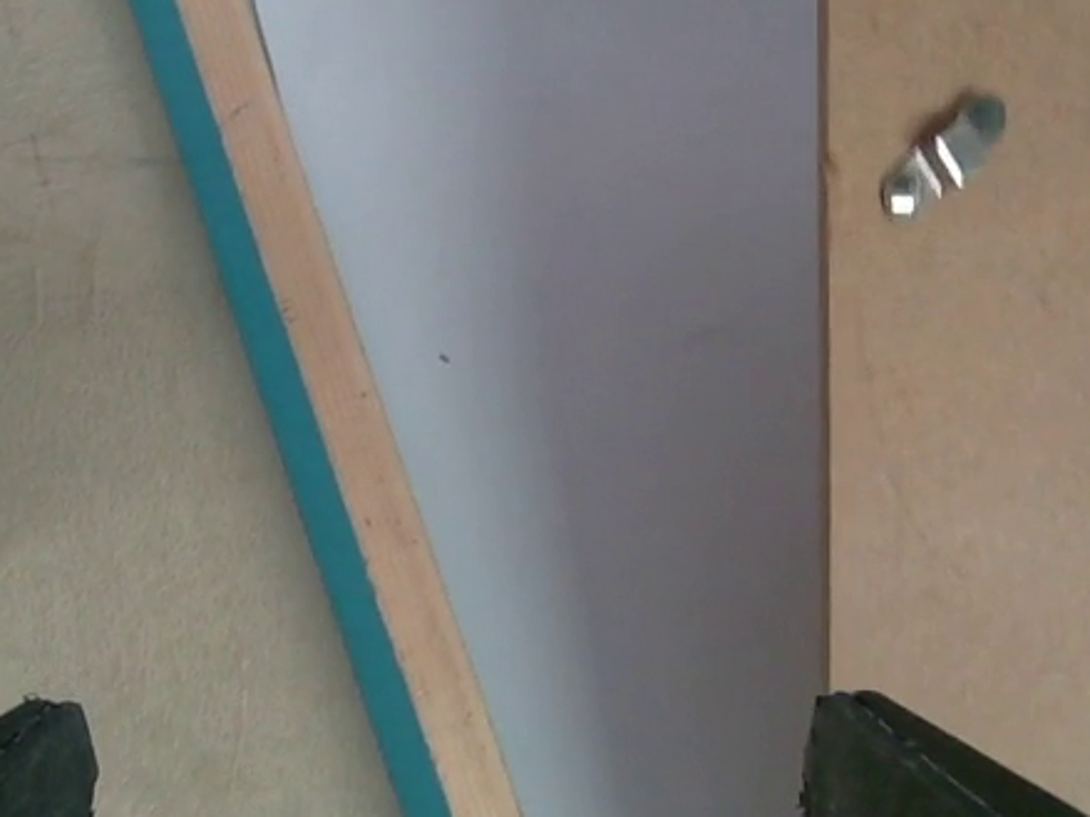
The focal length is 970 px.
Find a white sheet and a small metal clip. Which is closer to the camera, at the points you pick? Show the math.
White sheet: pixel (557, 140), depth ≈ 24.2 cm
Small metal clip: pixel (937, 170), depth ≈ 14.9 cm
Compare the depths: 14.9 < 24.2
Answer: small metal clip
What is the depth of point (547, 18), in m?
0.25
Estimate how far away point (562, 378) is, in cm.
22.9
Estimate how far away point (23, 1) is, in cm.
18.2
